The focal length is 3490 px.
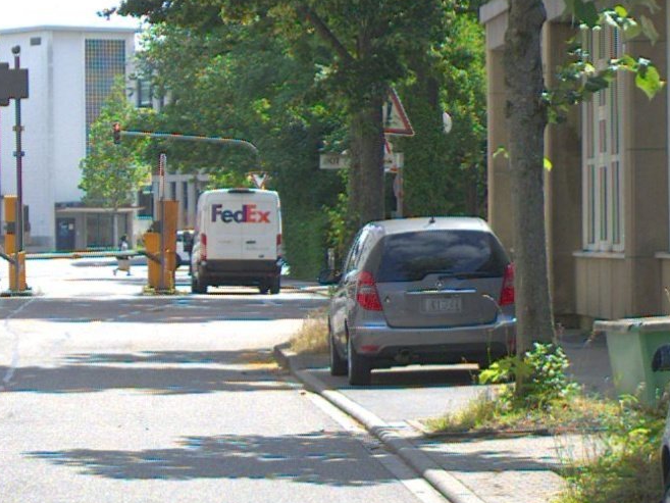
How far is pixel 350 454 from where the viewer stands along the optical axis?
2380 cm

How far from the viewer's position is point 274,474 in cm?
2191

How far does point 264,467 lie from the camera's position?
22.3m

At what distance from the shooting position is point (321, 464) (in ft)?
74.8

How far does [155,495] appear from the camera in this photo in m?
20.1

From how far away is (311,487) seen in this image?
2064 centimetres

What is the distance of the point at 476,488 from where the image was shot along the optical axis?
2057 cm

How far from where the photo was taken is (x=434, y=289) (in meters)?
33.4

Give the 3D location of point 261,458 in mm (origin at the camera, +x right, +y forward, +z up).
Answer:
(-489, 23342, -1372)

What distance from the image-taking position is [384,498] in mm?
20180
